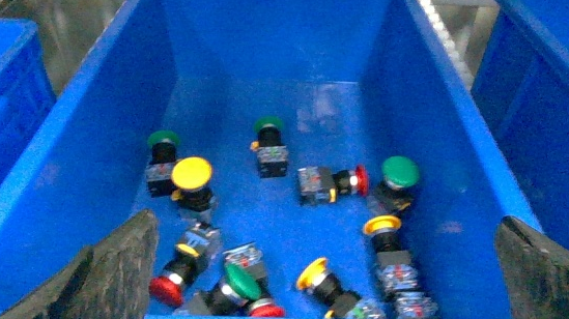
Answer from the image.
How wide does the yellow button seen at <193, 174> measure? [cm] Answer in a sentence.
A grasp on the yellow button seen at <193, 174> requires a jaw opening of about 4.1 cm.
Estimate how far the green button seen at <244, 283> lies from the yellow button seen at <193, 174> in the physical scene. [cm] Answer in a sentence.
The distance from the yellow button seen at <193, 174> to the green button seen at <244, 283> is 13.3 cm.
At what distance from the camera does the green button seen at <244, 283> appear? [cm] Answer in a sentence.
The camera sees the green button seen at <244, 283> at a depth of 34.1 cm.
Guess how far the red button seen at <165, 291> is from the lens. [cm] Answer in a sentence.
The red button seen at <165, 291> lies at roughly 34.9 cm from the camera.
